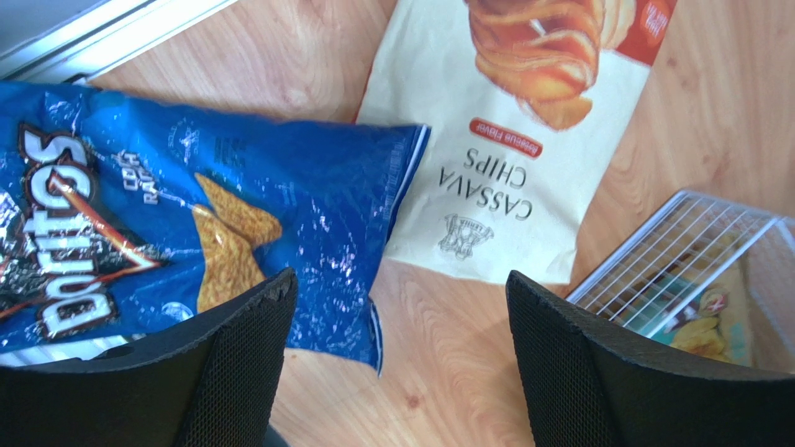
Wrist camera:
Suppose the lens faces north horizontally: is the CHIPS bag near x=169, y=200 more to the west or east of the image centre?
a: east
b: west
b
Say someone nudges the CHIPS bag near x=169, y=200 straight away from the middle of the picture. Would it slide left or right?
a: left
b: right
a
